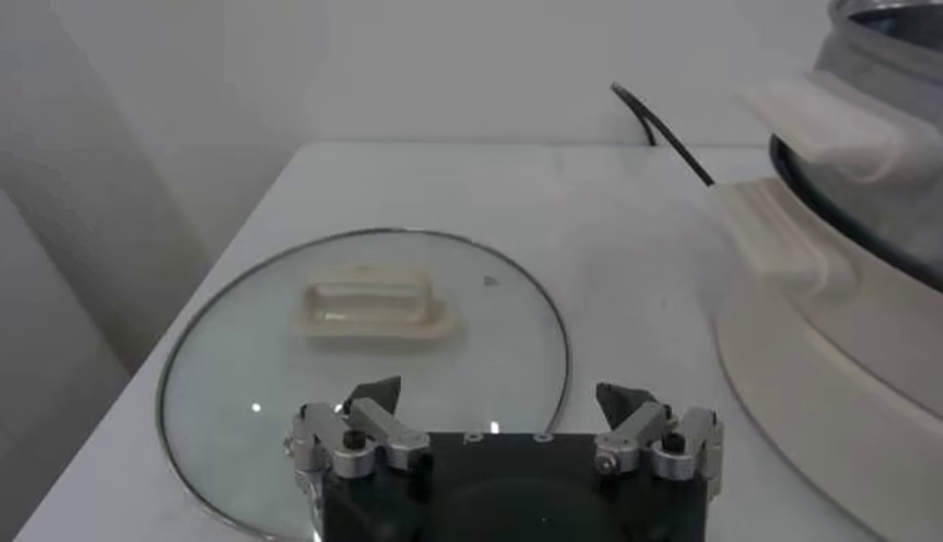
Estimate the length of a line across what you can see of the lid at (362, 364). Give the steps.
Physical size ≈ 27.1 cm
Edge pixels: (168, 453), (538, 285)
Size in pixels = sqrt((538 - 168)^2 + (453 - 285)^2) = 406 px
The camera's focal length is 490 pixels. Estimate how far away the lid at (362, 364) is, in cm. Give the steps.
Depth = focal length * physical size / size in pixels = 490 * 27.1 / 406 = 32.7 cm
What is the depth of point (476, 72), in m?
0.559
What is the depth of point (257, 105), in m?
0.580
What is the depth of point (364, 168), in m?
0.553
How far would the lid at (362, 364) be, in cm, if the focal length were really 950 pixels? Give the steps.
Depth = focal length * physical size / size in pixels = 950 * 27.1 / 406 = 63.4 cm
